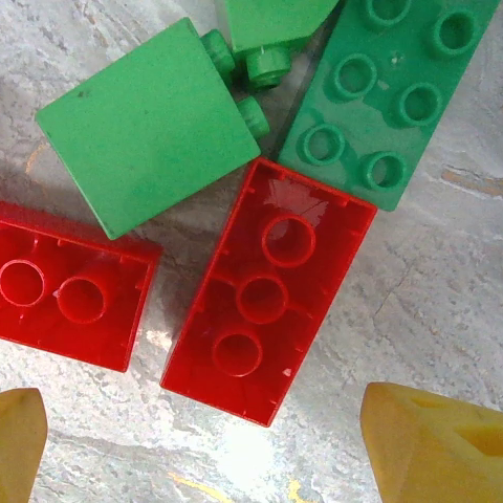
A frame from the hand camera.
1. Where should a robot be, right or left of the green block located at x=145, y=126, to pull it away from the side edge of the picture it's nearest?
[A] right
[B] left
[A] right
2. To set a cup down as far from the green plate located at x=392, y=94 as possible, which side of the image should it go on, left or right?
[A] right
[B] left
[B] left
